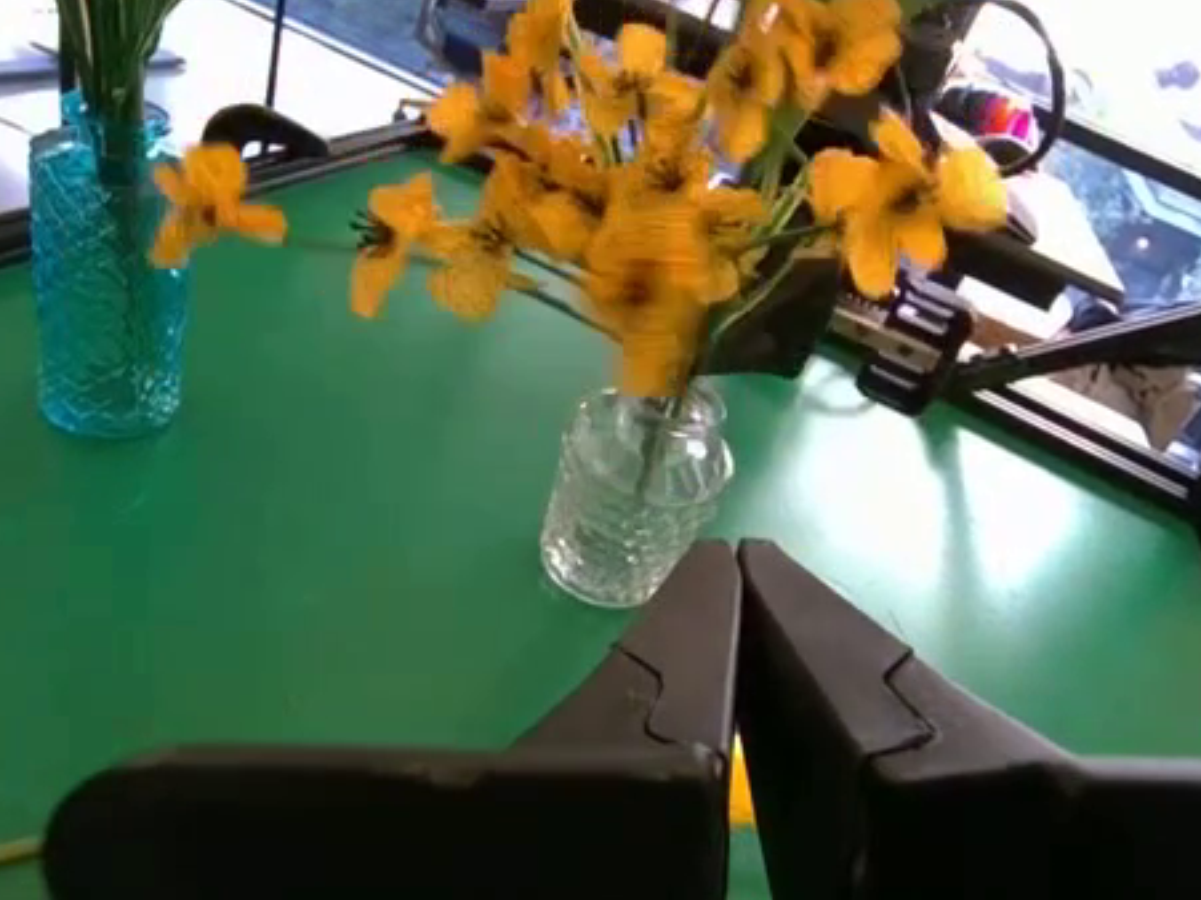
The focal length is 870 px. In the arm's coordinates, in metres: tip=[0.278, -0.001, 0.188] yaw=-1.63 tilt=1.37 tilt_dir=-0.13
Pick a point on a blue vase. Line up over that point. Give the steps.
Blue vase: pixel (110, 299)
Where the gripper would land: below the image
Error right in the image ≈ -0.181 m
Error up in the image ≈ 0.231 m
Image right, in the arm's axes = (cos(yaw), sin(yaw)) = (cos(-1.63), sin(-1.63)) = (-0.059, -0.998)
Image up, in the arm's axes = (-sin(yaw), cos(yaw)) = (0.998, -0.059)
Move = error right * image right + error up * image up = -0.181 * (-0.059, -0.998) + 0.231 * (0.998, -0.059) = (0.241, 0.167) m
New position = tip + move = (0.278, -0.001) + (0.241, 0.167) = (0.519, 0.166) m
Distance to move = sqrt(0.241^2 + 0.167^2) = 0.293 m
Lined up before moving (within 0.02 m)? 0.293 >= 0.02, so no
